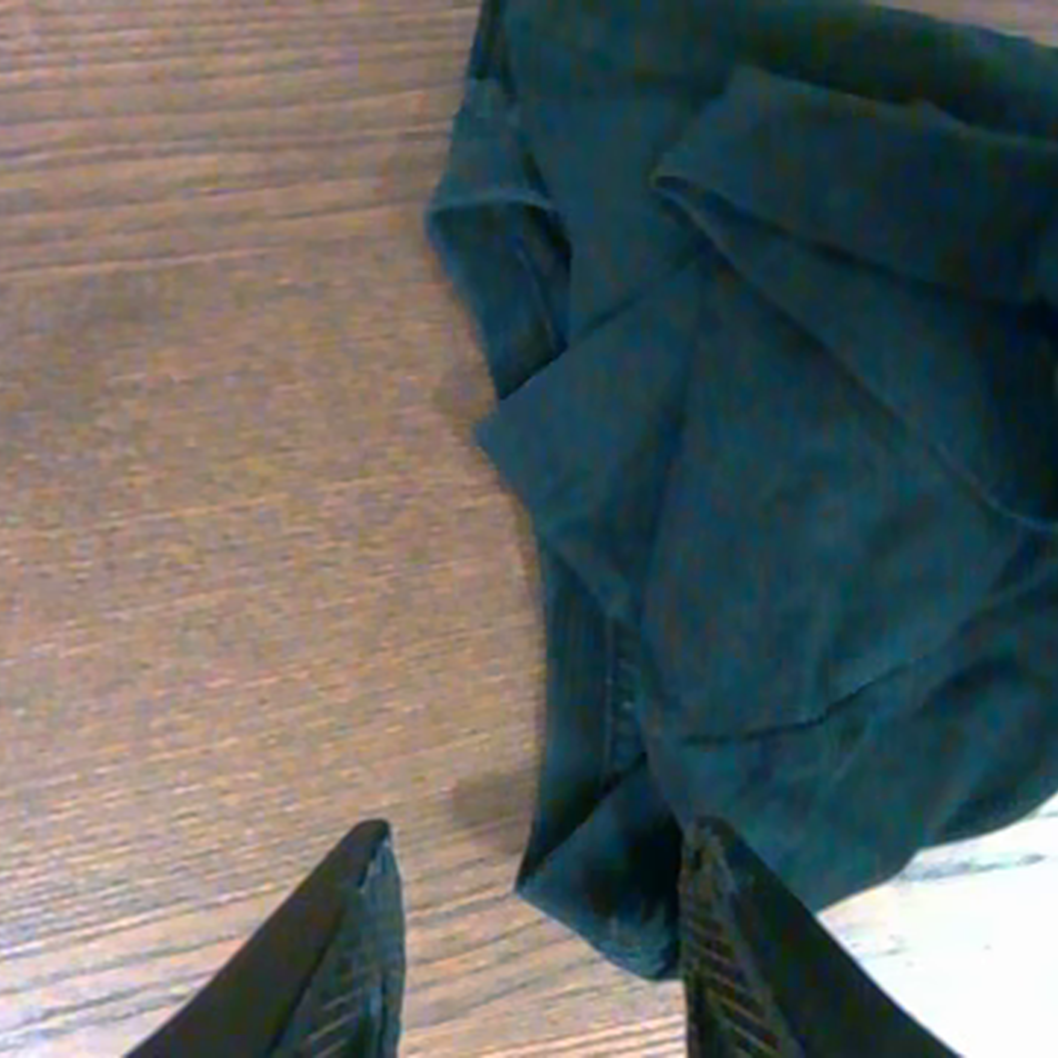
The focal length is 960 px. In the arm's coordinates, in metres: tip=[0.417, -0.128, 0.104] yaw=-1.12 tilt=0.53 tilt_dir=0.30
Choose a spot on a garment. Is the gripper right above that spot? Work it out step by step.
Garment: pixel (930, 442)
Where the gripper would land: (500, 723)
Gap right in the picture ≈ 0.090 m
Gap up in the picture ≈ 0.061 m
Picture right, in the arm's axes = (cos(yaw), sin(yaw)) = (cos(-1.12), sin(-1.12)) = (0.436, -0.900)
Picture up, in the arm's axes = (-sin(yaw), cos(yaw)) = (0.900, 0.436)
Move = gap right * picture right + gap up * picture up = 0.090 * (0.436, -0.900) + 0.061 * (0.900, 0.436) = (0.094, -0.054) m
Target = tip + move = (0.417, -0.128) + (0.094, -0.054) = (0.511, -0.182) m
Distance to move = sqrt(0.094^2 + (-0.054)^2) = 0.108 m
Lined up (within 0.02 m)? 0.108 >= 0.02, so no
